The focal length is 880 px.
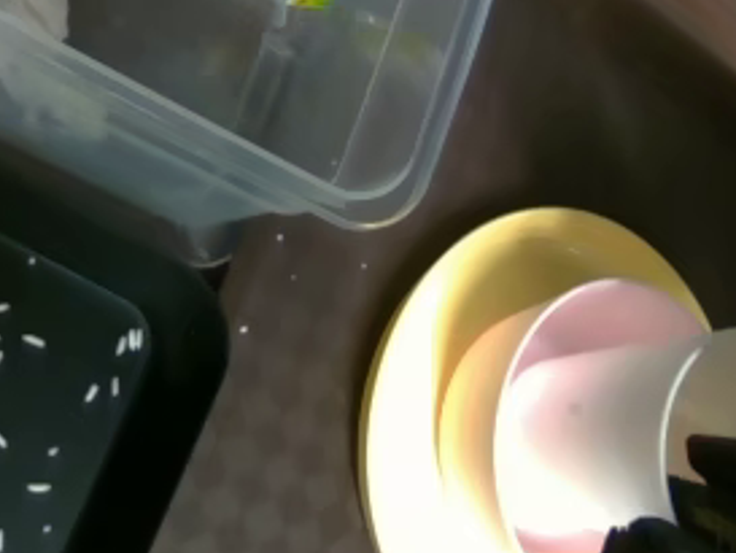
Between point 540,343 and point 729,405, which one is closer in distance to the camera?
point 729,405

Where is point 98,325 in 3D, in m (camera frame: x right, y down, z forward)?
(-0.087, 0.016, 0.273)

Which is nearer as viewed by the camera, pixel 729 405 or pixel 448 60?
pixel 448 60

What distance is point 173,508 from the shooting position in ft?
0.928

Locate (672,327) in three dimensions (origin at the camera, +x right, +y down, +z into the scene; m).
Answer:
(0.108, 0.018, 0.344)

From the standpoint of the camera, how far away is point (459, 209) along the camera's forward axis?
1.185ft

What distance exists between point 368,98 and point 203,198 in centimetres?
5.3

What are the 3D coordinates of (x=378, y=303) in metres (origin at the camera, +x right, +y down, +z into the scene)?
(0.002, 0.010, 0.336)

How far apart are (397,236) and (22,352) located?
0.149 metres

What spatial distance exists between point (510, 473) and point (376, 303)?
76mm

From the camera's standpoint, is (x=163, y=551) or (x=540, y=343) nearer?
(x=163, y=551)

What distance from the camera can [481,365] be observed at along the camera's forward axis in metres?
0.330

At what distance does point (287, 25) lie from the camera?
1.010 ft

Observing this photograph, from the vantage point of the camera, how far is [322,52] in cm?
28.8

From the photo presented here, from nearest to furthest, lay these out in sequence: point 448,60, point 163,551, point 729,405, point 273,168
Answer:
point 273,168, point 448,60, point 163,551, point 729,405

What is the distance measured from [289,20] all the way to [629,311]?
160 millimetres

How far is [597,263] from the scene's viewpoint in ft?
1.255

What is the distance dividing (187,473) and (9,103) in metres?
0.136

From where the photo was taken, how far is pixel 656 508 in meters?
0.280

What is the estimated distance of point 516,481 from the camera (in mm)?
317

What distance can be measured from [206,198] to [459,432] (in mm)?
140

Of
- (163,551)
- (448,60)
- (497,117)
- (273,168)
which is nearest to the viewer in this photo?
(273,168)

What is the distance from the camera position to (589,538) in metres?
0.306
